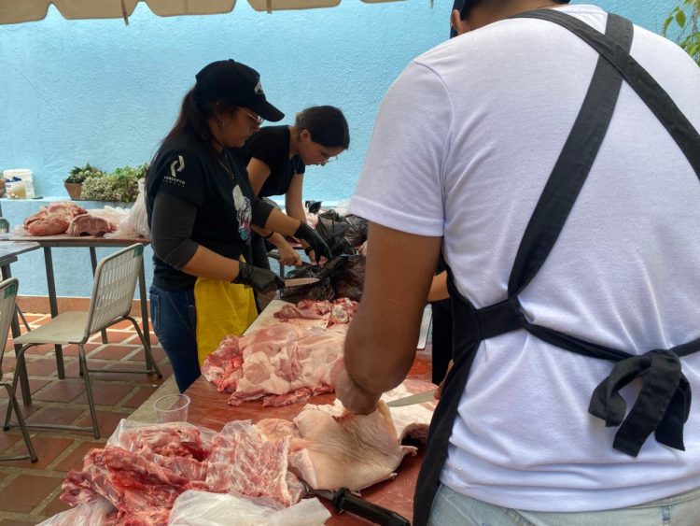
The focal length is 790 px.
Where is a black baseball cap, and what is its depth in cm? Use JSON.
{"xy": [234, 88], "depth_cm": 224.3}
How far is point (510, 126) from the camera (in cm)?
119.3
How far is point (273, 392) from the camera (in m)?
1.90
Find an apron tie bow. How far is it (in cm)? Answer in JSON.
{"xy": [649, 404], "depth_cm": 119.6}
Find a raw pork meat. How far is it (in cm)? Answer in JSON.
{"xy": [352, 439], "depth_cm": 165.6}
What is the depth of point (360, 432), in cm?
166.7
